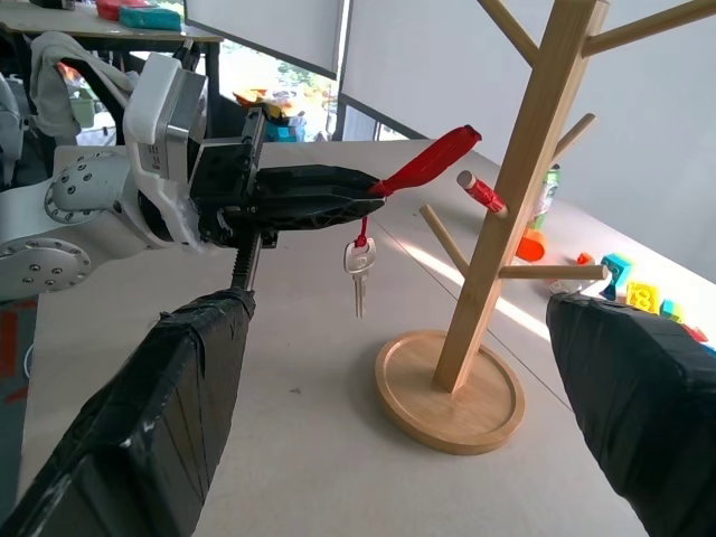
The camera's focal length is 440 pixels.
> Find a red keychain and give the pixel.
(431,159)
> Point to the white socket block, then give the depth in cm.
I can't find the white socket block in this picture.
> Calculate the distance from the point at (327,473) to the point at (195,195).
My estimate is 20.2cm.
